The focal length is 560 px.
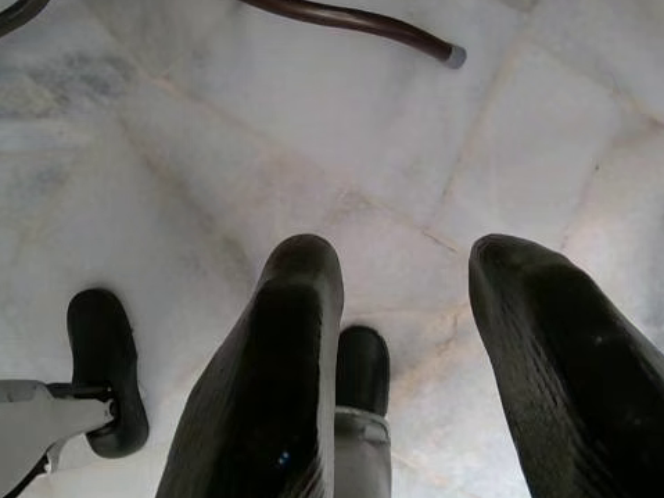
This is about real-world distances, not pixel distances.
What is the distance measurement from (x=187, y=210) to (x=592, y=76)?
0.519m

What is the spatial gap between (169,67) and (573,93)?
1.641 feet

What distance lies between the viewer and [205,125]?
695mm

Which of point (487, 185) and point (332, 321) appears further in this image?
point (487, 185)

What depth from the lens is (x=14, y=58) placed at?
725mm

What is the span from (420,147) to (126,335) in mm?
414

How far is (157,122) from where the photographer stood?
27.58 inches

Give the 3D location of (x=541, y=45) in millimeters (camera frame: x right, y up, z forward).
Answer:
(257, 250, 669)

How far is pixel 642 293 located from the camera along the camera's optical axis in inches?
25.25

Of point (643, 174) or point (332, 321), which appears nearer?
point (332, 321)

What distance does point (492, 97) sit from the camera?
667 millimetres

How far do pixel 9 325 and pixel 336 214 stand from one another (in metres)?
0.425

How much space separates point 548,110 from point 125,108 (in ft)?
1.715

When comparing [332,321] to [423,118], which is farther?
[423,118]

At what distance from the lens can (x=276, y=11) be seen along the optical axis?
0.558 meters

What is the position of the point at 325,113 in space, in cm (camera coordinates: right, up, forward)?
(-0.8, 16.6, 68.2)

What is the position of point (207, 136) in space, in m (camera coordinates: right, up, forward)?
(-0.154, 0.139, 0.694)

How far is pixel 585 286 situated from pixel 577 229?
63.3 centimetres

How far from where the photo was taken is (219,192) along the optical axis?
0.688 metres

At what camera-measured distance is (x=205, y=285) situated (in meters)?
0.683

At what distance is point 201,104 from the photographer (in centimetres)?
69.7
